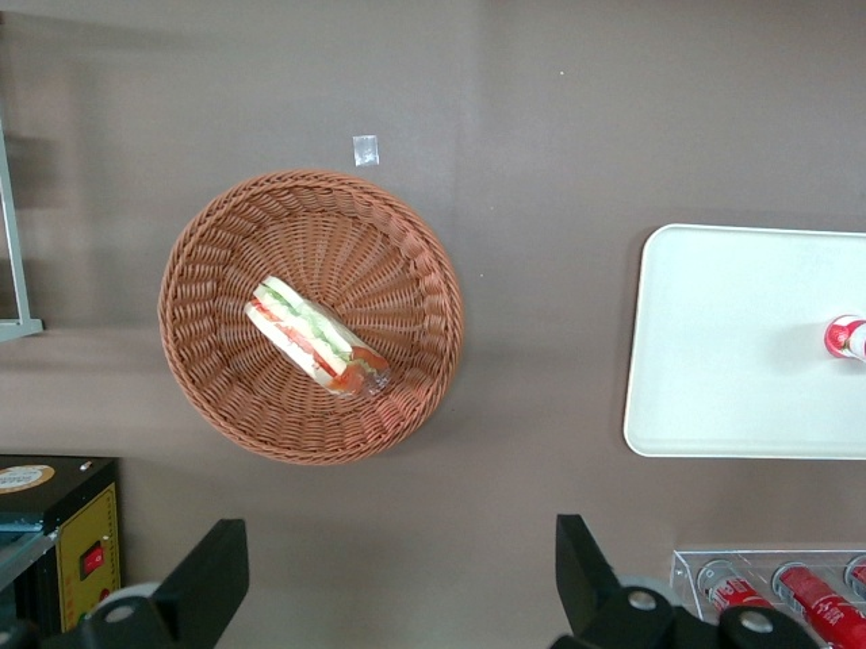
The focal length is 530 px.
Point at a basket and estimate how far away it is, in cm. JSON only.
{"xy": [313, 189], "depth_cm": 50.0}
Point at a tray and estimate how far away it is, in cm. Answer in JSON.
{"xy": [731, 340], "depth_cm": 59.2}
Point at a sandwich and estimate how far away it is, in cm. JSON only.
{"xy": [318, 340], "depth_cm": 46.7}
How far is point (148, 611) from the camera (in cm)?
10.0
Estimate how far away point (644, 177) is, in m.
0.560
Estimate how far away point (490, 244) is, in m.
0.565
